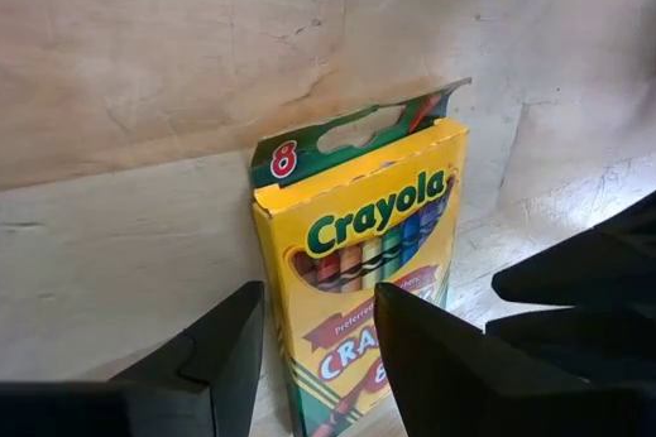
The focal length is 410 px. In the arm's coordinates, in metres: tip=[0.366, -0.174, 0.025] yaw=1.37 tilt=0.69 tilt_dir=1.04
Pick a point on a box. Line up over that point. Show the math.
Box: at (365, 248)
Spot straight below the gripper: (317, 295)
Error right in the image ≈ 0.017 m
Error up in the image ≈ 0.008 m
Image right, in the arm's axes = (cos(yaw), sin(yaw)) = (cos(1.37), sin(1.37)) = (0.199, 0.980)
Image up, in the arm's axes = (-sin(yaw), cos(yaw)) = (-0.980, 0.199)
Move = error right * image right + error up * image up = 0.017 * (0.199, 0.980) + 0.008 * (-0.980, 0.199) = (-0.004, 0.018) m
Goal = tip + move = (0.366, -0.174) + (-0.004, 0.018) = (0.362, -0.156) m
Distance to move = sqrt((-0.004)^2 + 0.018^2) = 0.018 m
Lined up to begin with (within 0.02 m)? 0.018 < 0.02, so yes
